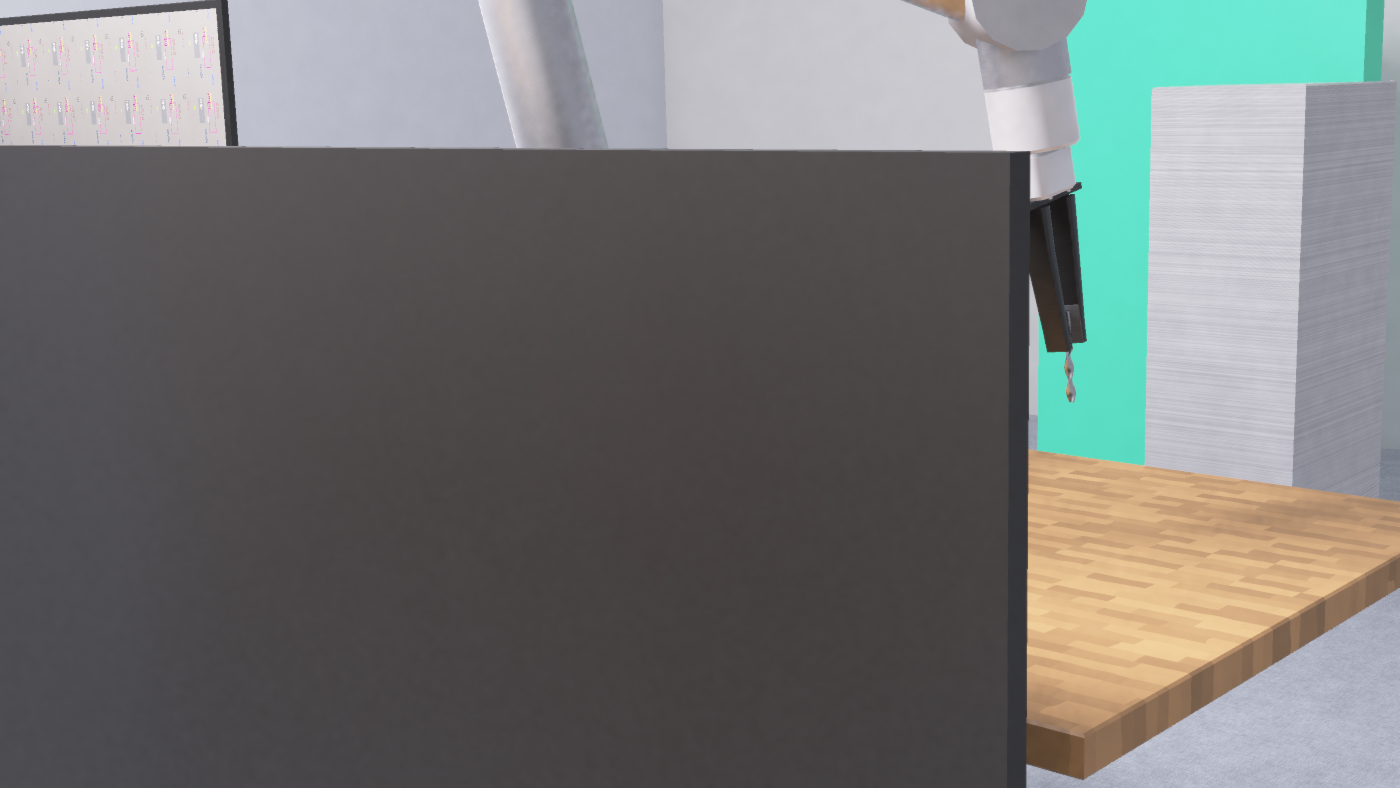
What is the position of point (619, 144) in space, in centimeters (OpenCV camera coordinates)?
(-26.4, -81.7, 560.5)

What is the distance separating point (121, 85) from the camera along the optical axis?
72.98 inches

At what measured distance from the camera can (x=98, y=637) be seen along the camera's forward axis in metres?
1.658

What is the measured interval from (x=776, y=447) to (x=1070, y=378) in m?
0.475

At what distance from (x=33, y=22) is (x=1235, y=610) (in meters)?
1.458

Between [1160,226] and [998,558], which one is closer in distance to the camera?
[998,558]

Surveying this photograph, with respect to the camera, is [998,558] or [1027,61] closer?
[998,558]

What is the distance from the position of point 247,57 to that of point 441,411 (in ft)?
11.021

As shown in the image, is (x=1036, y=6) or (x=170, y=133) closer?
(x=1036, y=6)

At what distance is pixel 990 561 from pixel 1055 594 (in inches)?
15.67

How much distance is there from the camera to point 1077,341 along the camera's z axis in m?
1.427

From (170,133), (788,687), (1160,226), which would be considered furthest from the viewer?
(1160,226)

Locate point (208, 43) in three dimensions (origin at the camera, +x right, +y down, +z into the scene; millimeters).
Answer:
(-502, -358, 1748)

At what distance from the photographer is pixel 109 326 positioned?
155.3 centimetres

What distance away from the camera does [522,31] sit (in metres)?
1.316

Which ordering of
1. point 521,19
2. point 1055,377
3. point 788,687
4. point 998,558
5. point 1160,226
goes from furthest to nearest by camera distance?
point 1055,377, point 1160,226, point 521,19, point 788,687, point 998,558

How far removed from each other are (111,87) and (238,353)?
0.602m

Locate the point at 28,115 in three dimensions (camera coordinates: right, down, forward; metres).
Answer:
(-0.776, -0.322, 1.977)

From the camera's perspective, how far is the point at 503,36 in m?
1.323

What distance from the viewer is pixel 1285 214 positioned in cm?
322.1

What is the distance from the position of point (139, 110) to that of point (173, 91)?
6.7 cm

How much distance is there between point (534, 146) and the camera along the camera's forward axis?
1.338m

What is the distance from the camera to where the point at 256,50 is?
4364 millimetres
